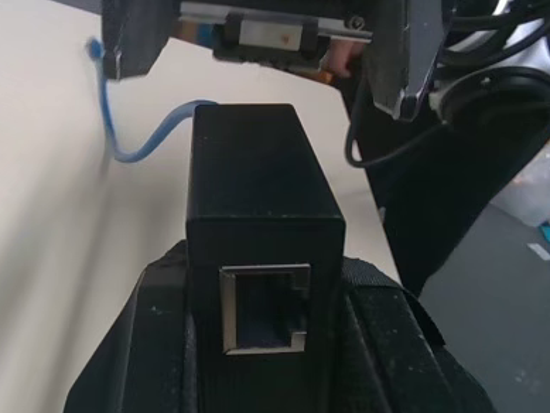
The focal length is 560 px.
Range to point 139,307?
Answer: ~7.3 cm.
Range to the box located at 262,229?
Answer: ~7.2 cm.
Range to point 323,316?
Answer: ~7.7 cm.
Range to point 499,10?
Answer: ~30.7 cm.
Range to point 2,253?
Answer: ~25.0 cm.
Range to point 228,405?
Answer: ~7.9 cm.
